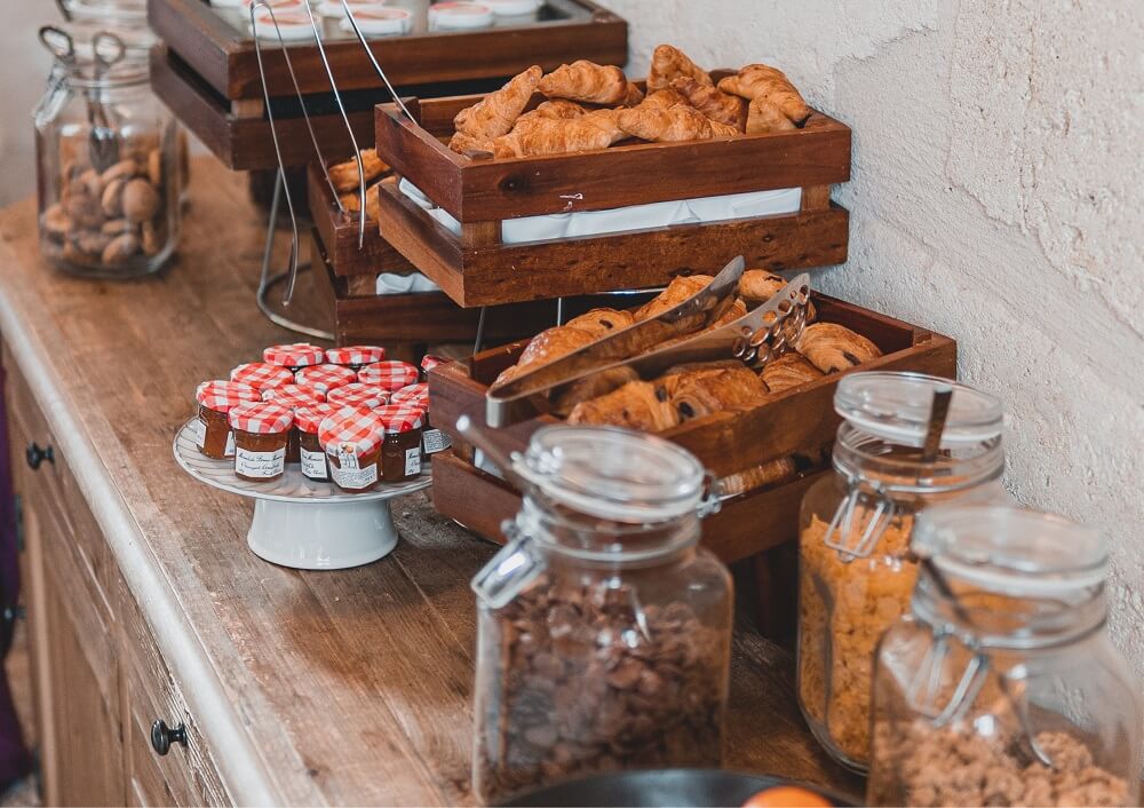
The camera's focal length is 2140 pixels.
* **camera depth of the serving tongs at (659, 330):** 134 centimeters
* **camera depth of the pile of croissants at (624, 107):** 154 centimeters
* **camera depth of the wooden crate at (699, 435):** 125 centimeters
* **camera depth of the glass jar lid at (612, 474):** 111 centimeters
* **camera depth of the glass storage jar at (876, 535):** 120 centimeters
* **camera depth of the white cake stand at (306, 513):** 146 centimeters
